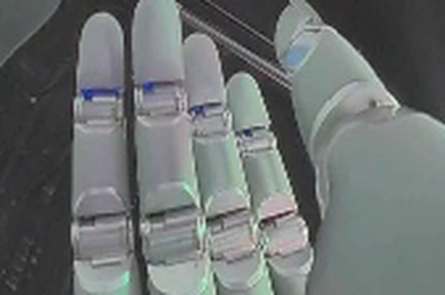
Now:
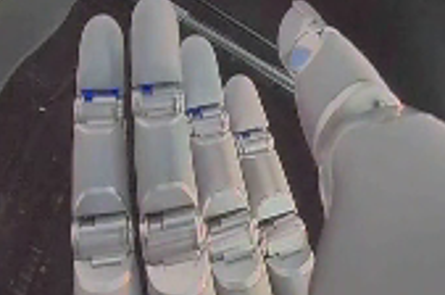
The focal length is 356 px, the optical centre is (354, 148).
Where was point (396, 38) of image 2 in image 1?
[389, 34]
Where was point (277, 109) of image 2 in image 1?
[277, 107]
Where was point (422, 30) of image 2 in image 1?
[415, 26]
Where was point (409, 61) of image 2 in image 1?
[402, 58]
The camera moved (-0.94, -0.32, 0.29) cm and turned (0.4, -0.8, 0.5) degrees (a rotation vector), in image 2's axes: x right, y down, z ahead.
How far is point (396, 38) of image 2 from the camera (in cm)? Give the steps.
Match in image 1: (389, 34)
Lens distortion: too large to triangulate
Estimated depth ≈ 124.2 cm
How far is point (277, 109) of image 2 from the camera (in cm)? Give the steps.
Match in image 1: (277, 107)
Lens distortion: too large to triangulate
Estimated depth ≈ 93.2 cm
